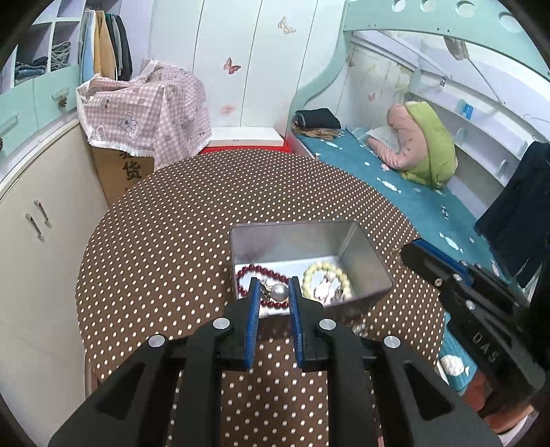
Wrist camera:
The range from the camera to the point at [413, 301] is 0.242 meters.
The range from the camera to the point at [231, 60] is 1.150 meters.
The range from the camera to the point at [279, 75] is 1.312 meters.
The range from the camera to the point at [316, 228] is 0.230 meters.
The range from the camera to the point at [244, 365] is 0.066 meters.
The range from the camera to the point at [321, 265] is 0.259 meters.
